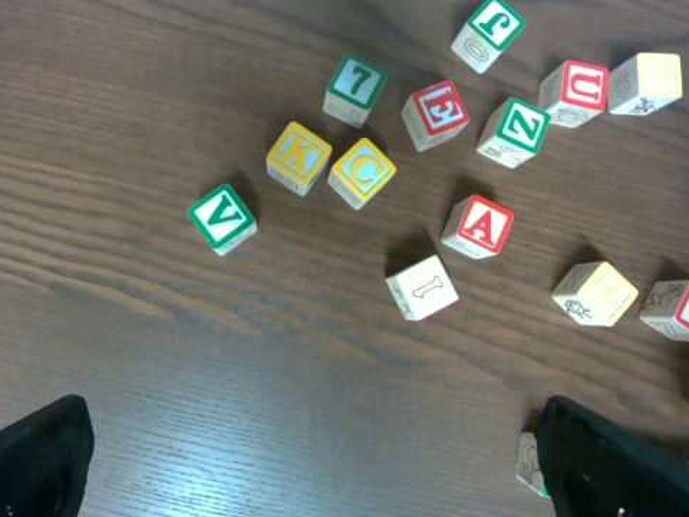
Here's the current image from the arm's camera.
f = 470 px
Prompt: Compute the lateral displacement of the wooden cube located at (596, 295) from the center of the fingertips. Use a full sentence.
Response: Compared with the fingertips, the wooden cube located at (596, 295) sits off to the side by 17.6 centimeters to the right.

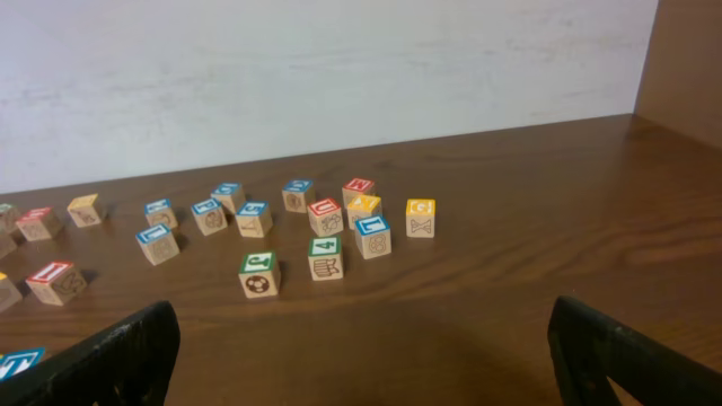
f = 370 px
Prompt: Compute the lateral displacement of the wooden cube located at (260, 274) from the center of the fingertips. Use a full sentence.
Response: Compared with the fingertips, the wooden cube located at (260, 274) sits off to the side by 8.9 centimeters to the left.

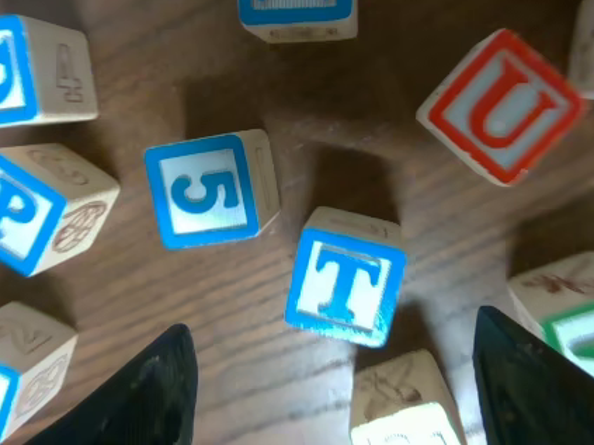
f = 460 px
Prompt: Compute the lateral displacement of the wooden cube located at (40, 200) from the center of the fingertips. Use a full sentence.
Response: Compared with the fingertips, the wooden cube located at (40, 200) sits off to the side by 8.4 centimeters to the left.

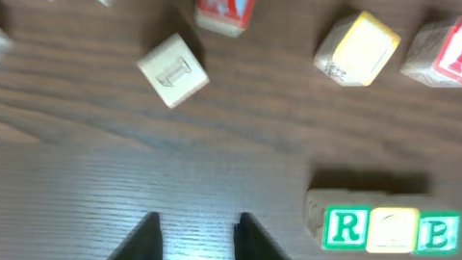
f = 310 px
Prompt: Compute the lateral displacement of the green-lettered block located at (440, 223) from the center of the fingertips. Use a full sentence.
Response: Compared with the fingertips, the green-lettered block located at (440, 223) sits off to the side by 15.9 centimeters to the right.

